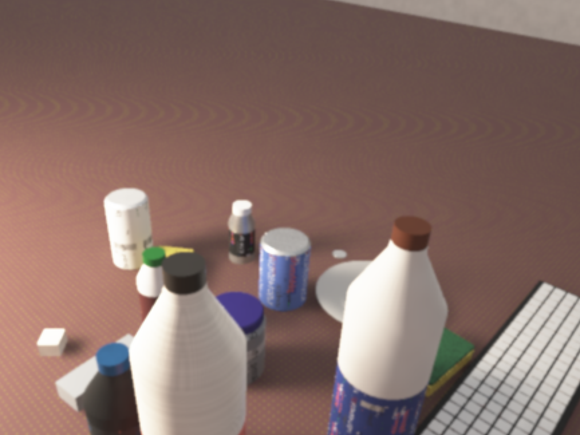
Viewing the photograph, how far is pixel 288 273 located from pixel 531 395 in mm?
353

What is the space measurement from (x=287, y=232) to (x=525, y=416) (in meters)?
0.397

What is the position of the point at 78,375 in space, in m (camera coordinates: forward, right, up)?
(0.632, -0.260, -0.194)

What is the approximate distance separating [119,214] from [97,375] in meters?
0.369

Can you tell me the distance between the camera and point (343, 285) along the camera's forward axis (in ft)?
2.790

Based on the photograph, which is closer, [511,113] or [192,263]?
[192,263]

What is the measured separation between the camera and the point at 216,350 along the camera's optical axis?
1.212 feet

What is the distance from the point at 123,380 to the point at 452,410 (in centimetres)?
39.0

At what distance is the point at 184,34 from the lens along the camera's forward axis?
2467 millimetres

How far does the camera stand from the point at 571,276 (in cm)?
91.8

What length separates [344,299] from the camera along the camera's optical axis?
2.699ft

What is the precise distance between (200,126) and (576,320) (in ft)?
3.397

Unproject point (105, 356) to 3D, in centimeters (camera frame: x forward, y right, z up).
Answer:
(47.1, -16.9, -12.7)

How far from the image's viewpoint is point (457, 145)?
1.433 meters

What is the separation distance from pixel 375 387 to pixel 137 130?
1.128 meters

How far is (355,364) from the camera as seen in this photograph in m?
0.462

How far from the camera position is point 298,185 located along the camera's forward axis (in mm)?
1171

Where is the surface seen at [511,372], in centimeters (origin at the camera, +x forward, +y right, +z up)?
(68.6, 29.2, -20.6)

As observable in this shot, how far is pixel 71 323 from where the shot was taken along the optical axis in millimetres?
747
